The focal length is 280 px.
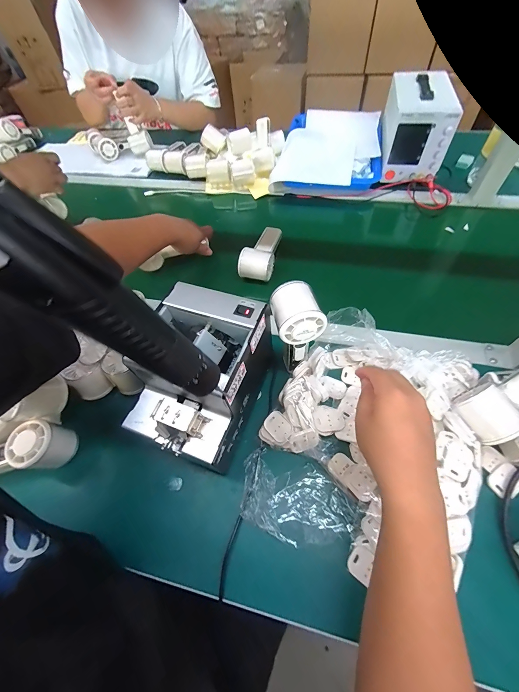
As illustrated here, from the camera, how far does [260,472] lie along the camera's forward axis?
14.19 inches

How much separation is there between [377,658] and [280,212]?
731mm

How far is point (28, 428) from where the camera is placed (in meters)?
0.351

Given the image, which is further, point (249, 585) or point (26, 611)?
point (249, 585)

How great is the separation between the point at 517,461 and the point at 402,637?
0.840 feet

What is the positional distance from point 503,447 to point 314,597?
29.0 cm

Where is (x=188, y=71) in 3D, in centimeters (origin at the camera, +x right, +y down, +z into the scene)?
(-20.9, -80.8, 82.6)

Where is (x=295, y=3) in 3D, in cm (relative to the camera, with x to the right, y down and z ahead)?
(22.4, -212.5, 173.9)

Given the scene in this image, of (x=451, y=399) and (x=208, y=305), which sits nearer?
(x=208, y=305)

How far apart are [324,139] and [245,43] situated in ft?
5.997

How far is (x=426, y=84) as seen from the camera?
2.087ft

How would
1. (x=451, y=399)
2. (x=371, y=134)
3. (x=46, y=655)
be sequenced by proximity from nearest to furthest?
(x=46, y=655) < (x=451, y=399) < (x=371, y=134)

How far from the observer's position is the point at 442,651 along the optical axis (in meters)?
0.193

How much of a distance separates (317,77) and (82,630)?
7.729 feet

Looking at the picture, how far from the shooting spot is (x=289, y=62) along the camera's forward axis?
2.078 meters

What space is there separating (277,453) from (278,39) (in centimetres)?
270.8

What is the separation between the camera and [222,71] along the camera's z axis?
1.848 meters

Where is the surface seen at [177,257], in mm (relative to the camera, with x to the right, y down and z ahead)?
(-173, -186, 589)

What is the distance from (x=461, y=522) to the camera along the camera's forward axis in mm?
295

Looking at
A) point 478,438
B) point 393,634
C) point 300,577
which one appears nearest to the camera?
point 393,634

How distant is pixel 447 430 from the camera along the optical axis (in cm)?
34.1

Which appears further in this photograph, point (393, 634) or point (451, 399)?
point (451, 399)

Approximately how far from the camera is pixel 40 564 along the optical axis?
208 millimetres
